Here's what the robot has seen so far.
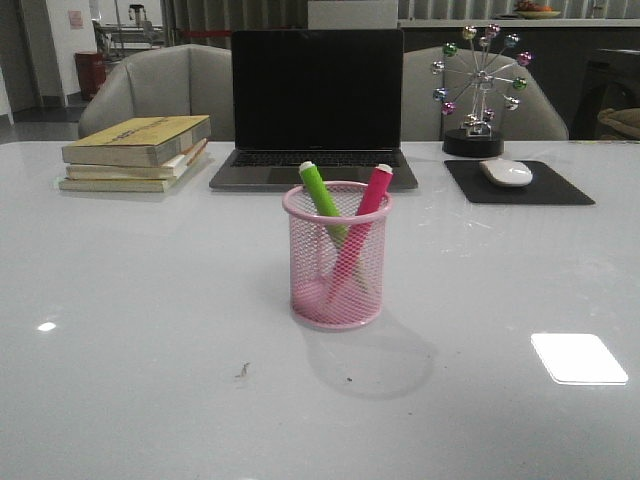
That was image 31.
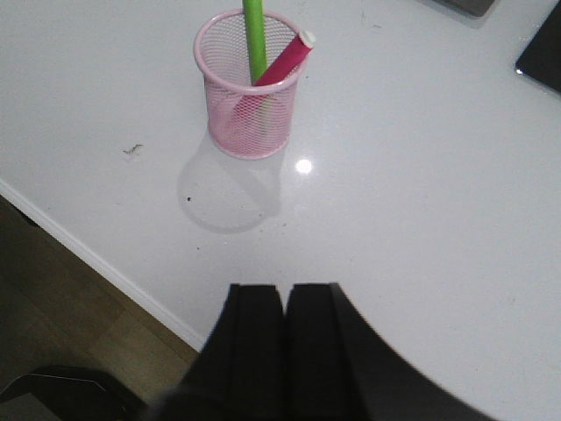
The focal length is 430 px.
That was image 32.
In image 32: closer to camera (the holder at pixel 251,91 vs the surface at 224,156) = The holder at pixel 251,91.
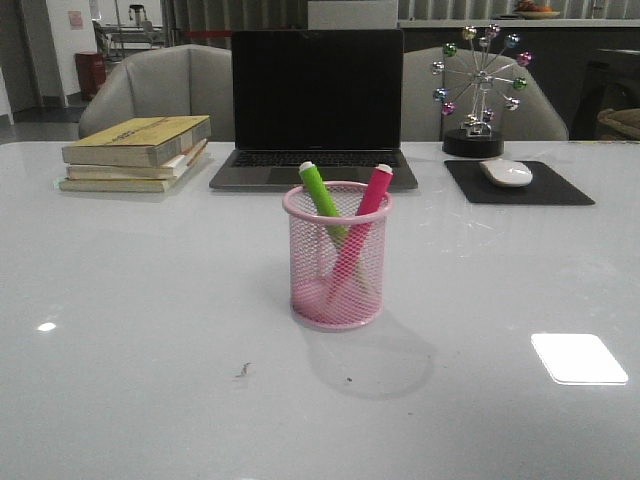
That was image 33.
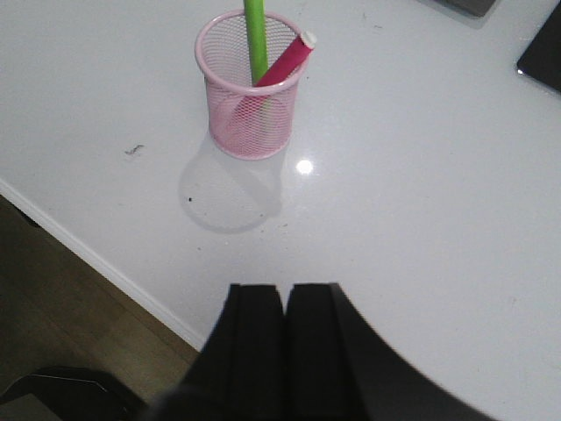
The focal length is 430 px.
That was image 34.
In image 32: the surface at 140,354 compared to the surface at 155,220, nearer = The surface at 155,220.
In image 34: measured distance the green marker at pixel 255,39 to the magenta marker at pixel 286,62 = 0.040 m.
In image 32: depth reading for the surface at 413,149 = 0.428 m.
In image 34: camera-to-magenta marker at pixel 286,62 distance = 0.334 m.
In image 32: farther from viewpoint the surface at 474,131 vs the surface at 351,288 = The surface at 474,131.
